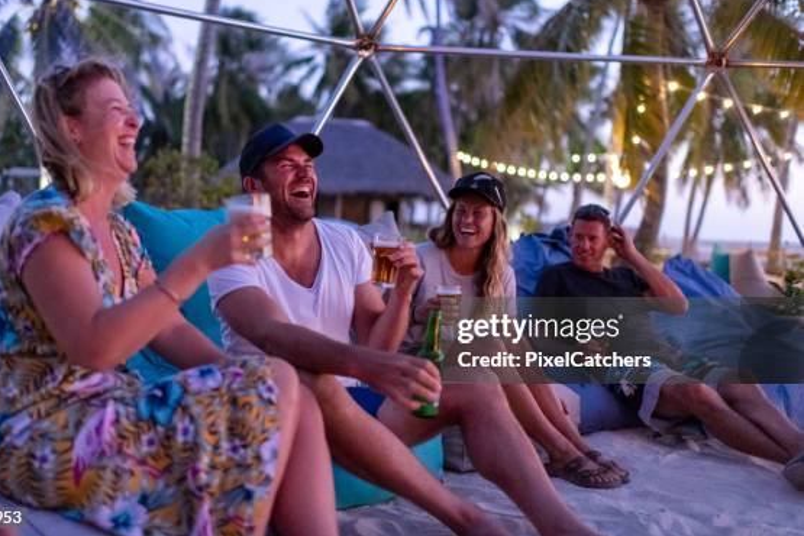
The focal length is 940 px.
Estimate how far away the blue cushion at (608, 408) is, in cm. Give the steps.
Edge pixels: (566, 385), (642, 425)
Actual size ≈ 37.4 cm
Apparent size = √((642 - 566)² + (425 - 385)²) = 86 px
Distance = focal length × actual size / apparent size = 940 × 37.4 / 86 = 408.8 cm
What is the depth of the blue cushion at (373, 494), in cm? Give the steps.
Edge pixels: (335, 489), (443, 460)
Actual size ≈ 35.6 cm
Apparent size = √((443 - 335)² + (489 - 460)²) = 112 px
Distance = focal length × actual size / apparent size = 940 × 35.6 / 112 = 298.8 cm
